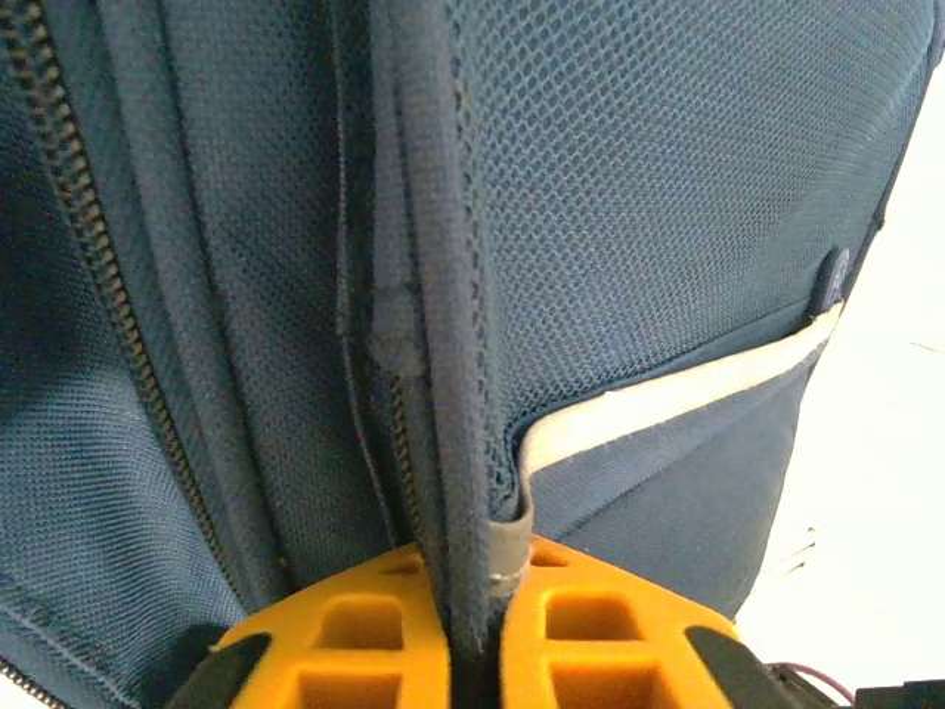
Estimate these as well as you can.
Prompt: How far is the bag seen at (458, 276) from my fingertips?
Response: 55mm

